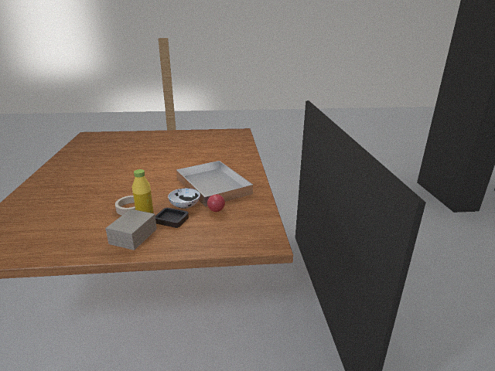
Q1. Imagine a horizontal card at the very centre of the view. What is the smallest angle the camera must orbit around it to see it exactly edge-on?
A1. Around 26 deg.

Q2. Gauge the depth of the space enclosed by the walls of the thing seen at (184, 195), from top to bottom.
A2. Around 3.6cm.

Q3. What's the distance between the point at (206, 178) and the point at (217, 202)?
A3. Around 27.9cm.

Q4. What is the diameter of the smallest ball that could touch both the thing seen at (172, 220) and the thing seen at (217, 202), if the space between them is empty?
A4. Around 6.6cm.

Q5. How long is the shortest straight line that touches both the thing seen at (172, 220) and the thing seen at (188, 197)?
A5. Around 1.3cm.

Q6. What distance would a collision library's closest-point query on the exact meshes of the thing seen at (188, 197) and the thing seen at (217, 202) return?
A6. Around 3.4cm.

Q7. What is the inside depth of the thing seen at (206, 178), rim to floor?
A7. Around 3.3cm.

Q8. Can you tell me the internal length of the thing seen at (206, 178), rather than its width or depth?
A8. Around 25.3cm.

